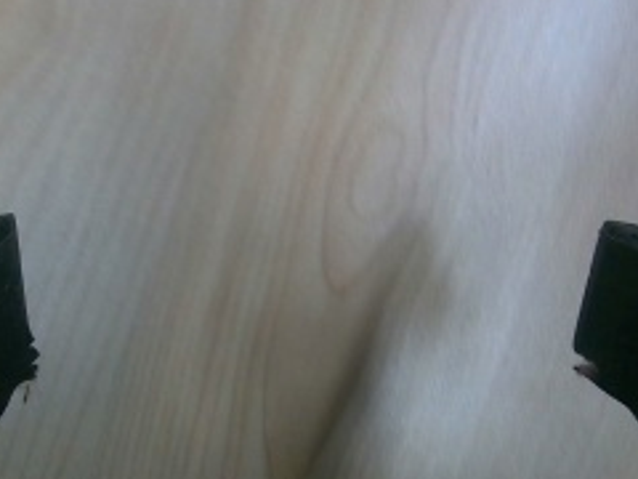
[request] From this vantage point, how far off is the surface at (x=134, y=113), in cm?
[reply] 14.8 cm
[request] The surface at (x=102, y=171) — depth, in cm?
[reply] 14.7 cm
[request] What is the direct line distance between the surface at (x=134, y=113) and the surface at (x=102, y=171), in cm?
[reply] 1.8 cm
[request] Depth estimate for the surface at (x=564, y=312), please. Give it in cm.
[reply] 15.1 cm
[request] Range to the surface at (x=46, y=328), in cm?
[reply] 14.7 cm
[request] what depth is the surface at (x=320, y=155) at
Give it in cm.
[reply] 14.9 cm
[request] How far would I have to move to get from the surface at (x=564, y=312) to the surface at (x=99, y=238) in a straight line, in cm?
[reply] 11.9 cm
